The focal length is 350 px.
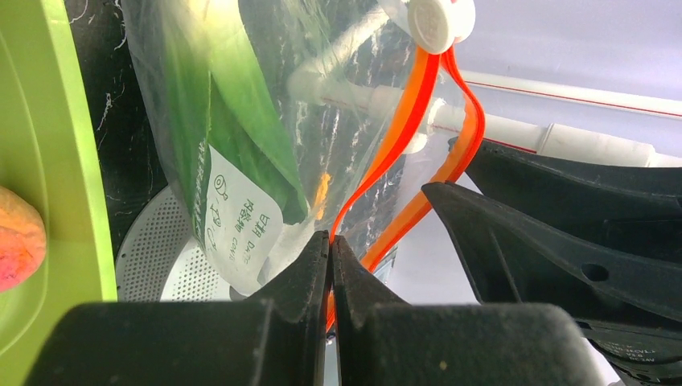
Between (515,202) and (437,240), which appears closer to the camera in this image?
(515,202)

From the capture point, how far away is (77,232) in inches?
7.63

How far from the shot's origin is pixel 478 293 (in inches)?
7.54

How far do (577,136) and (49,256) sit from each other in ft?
1.192

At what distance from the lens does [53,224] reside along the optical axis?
0.662ft

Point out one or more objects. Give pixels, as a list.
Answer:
- orange-red zipper (406,112)

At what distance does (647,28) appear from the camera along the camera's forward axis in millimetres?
569

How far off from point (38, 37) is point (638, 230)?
0.290 meters

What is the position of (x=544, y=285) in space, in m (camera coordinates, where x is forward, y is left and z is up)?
(0.169, -0.103, -0.044)

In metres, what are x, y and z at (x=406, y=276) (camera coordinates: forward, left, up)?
(0.939, -0.194, -0.215)

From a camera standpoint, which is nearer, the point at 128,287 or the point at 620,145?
the point at 620,145

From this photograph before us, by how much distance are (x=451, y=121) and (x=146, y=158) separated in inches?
9.98

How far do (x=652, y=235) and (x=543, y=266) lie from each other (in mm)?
52

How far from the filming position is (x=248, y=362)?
0.030 metres

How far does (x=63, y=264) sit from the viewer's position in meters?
0.211

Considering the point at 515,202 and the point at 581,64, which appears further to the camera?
the point at 581,64

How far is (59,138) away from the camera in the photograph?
6.74 inches

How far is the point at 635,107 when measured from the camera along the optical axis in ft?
1.908
